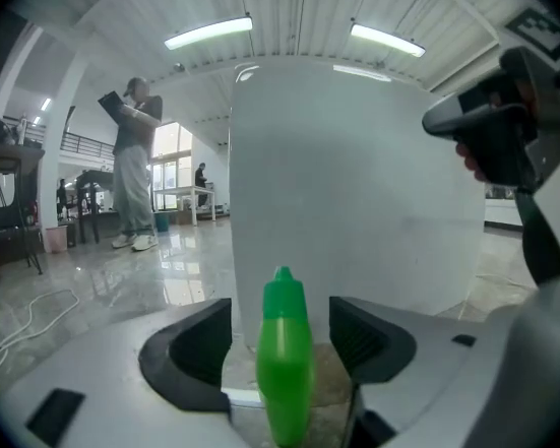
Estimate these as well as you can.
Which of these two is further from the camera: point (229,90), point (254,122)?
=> point (229,90)
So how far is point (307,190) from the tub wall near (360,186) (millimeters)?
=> 96
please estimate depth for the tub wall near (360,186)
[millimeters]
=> 247
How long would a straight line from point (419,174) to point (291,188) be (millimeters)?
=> 272
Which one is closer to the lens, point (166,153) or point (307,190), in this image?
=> point (307,190)
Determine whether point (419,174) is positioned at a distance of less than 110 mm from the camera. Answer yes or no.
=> No
